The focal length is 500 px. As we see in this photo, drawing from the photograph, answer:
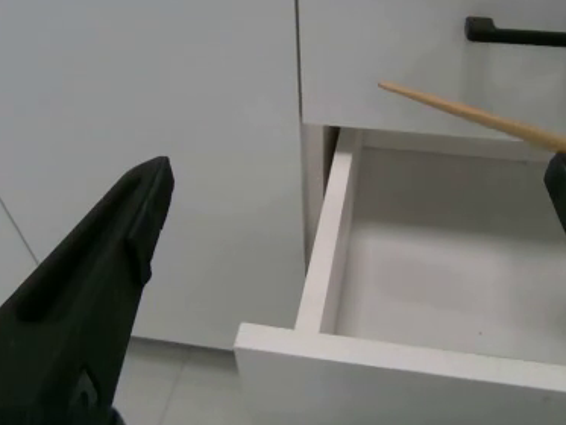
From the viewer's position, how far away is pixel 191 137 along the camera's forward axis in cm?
51.3

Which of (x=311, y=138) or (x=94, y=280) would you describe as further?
(x=311, y=138)

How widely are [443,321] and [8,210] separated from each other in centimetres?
54.0

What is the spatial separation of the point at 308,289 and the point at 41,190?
0.387 m

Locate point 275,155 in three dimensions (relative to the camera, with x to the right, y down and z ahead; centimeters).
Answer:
(-0.7, -5.7, 50.5)

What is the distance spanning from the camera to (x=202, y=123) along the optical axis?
0.499m

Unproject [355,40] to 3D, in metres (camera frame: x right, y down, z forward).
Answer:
(0.061, -0.144, 0.411)

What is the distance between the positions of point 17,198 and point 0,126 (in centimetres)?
10.5

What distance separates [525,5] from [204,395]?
0.709 metres

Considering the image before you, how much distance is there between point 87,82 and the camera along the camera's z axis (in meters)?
0.496

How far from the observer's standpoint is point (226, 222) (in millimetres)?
583

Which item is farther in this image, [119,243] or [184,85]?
[184,85]

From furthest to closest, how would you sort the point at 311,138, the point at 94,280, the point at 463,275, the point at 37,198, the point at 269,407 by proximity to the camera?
the point at 37,198, the point at 463,275, the point at 311,138, the point at 269,407, the point at 94,280

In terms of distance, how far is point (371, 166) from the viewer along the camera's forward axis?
68.7 cm

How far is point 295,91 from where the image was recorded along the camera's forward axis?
0.453 metres

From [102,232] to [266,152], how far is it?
407 mm

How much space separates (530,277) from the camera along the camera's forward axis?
54.4 centimetres

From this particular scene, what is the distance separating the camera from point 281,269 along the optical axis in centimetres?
61.7

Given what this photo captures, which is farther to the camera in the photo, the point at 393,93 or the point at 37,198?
the point at 37,198

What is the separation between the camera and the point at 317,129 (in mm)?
480

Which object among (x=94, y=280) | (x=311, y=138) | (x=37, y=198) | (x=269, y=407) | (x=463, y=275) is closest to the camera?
(x=94, y=280)

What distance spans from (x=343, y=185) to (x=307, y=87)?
0.096 m

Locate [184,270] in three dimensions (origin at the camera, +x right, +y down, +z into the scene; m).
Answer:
(-0.126, 0.075, 0.656)
